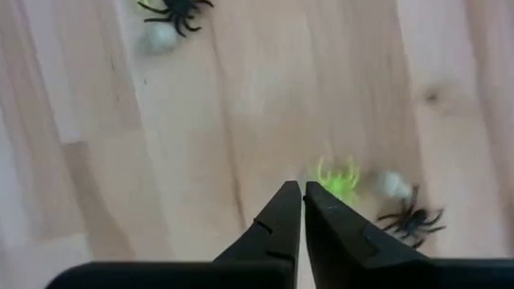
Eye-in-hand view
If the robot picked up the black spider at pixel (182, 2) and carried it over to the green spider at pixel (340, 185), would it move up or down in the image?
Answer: Down.
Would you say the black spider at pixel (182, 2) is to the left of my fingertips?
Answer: Yep.
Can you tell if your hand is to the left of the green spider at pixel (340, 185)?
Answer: Yep.
